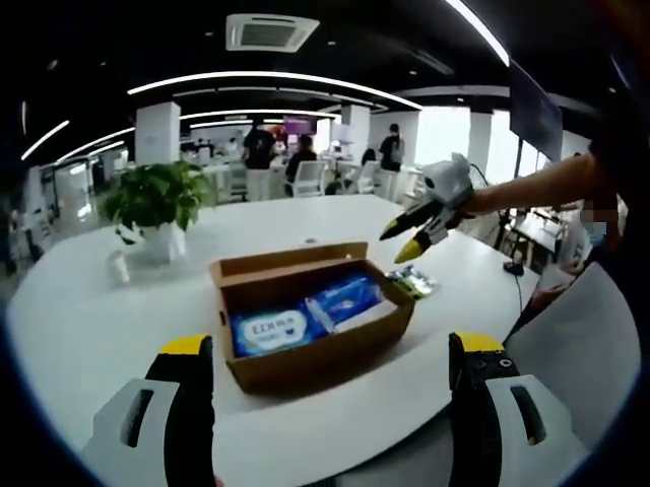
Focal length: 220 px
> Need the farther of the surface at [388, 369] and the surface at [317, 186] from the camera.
surface at [317, 186]
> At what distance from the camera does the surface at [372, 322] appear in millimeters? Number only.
282
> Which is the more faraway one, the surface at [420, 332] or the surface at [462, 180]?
surface at [420, 332]
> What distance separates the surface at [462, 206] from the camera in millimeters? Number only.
305
